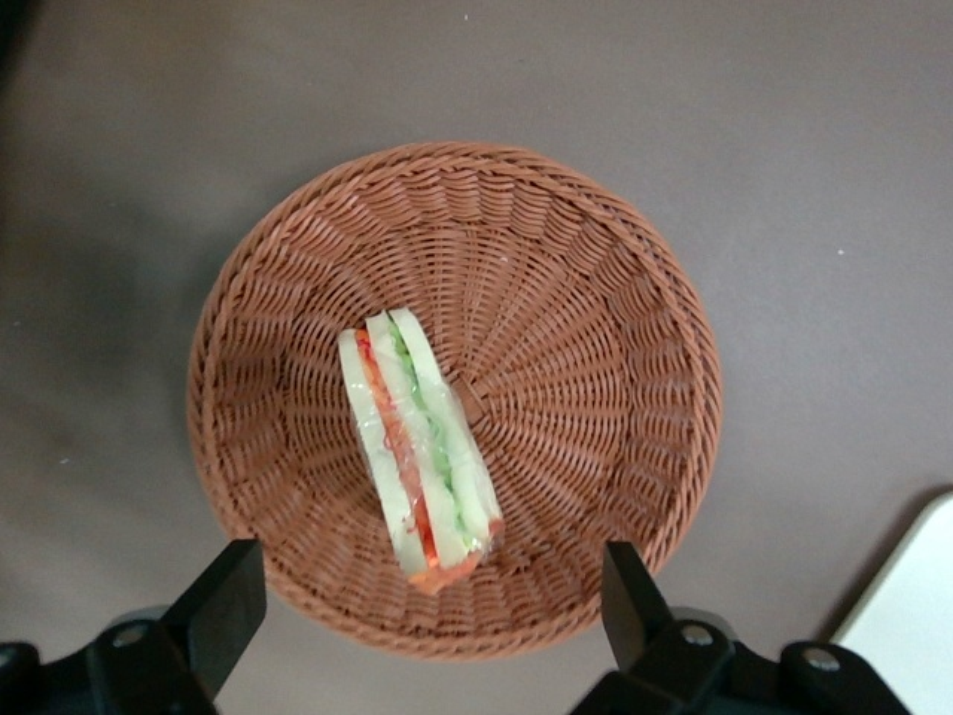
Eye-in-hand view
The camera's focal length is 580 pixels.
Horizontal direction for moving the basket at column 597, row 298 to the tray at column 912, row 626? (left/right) right
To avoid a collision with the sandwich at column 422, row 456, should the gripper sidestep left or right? right
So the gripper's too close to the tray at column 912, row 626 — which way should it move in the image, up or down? up
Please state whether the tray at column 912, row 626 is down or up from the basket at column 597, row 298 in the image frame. down
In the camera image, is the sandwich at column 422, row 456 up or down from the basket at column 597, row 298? down
